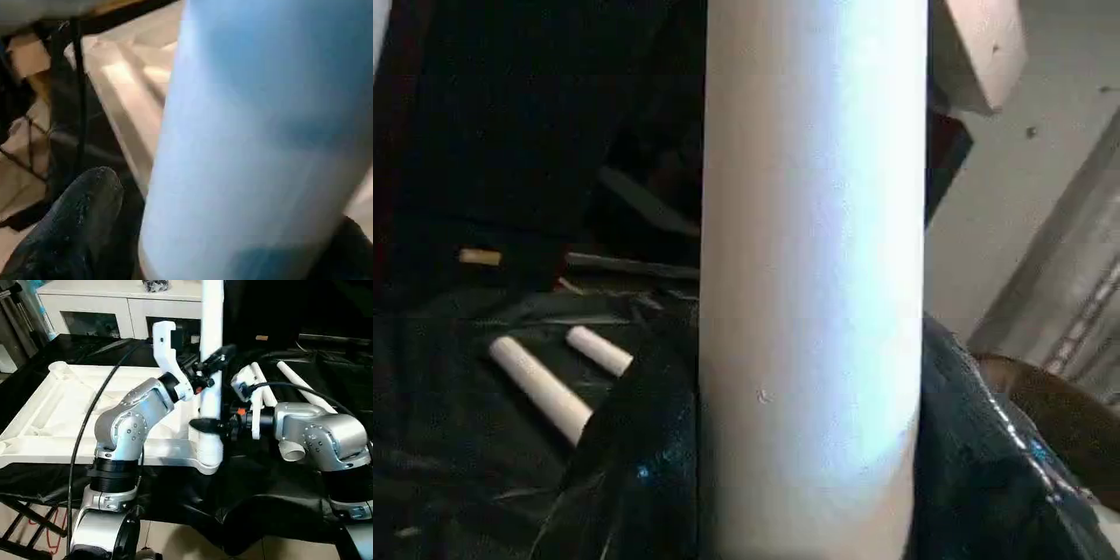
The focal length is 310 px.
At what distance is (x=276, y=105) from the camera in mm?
46

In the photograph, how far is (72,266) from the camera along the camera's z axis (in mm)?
62

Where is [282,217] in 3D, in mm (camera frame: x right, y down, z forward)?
(17, 14, 55)

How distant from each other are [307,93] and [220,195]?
0.021 metres

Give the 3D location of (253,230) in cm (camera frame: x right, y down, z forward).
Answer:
(1.2, 1.6, 5.6)

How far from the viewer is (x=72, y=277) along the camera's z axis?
2.44 inches

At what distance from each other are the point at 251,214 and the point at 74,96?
41.6 cm

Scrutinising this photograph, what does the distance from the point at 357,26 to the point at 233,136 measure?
0.85 inches

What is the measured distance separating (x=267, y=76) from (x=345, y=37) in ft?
0.034

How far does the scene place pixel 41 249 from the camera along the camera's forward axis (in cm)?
6.1

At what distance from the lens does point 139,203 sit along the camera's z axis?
0.283 m

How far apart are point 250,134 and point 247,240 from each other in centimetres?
2.1

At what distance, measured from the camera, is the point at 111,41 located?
0.485m

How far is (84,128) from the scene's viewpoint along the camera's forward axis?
378 millimetres

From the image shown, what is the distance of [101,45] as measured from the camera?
1.564ft

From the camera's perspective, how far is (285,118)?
4.7 cm

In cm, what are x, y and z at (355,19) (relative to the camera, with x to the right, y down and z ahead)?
(2.1, -1.5, 4.2)
